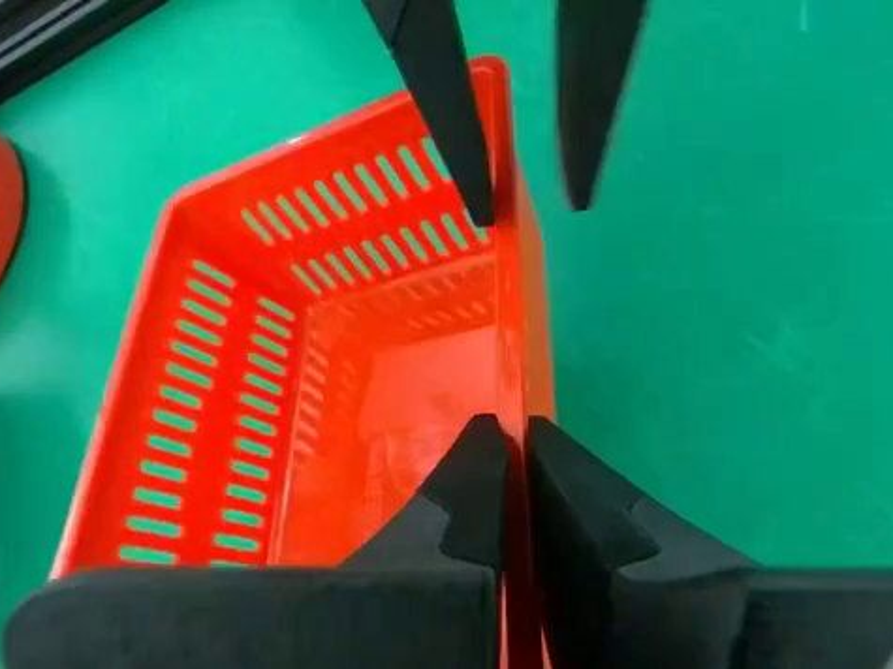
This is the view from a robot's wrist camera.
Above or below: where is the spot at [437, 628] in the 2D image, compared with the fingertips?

below

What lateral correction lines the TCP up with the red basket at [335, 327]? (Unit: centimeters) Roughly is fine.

left 5

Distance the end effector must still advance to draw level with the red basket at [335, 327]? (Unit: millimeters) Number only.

89

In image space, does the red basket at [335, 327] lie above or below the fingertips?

above

